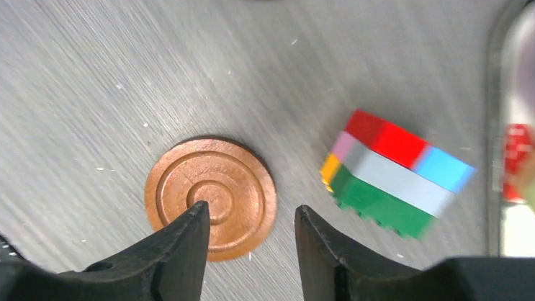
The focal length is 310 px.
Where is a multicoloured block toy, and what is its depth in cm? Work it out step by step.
Position in the image: (392, 177)
Endpoints: (370, 217), (416, 136)
Size in the image = √((416 − 370)² + (217 − 136)²) = 93 px
Physical size ≈ 5.8 cm
Distance from the camera = focal length × physical size / size in the image = 310 × 5.8 / 93 = 19.3 cm
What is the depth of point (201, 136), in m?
0.251
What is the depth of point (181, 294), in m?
0.094
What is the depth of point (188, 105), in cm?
24.4
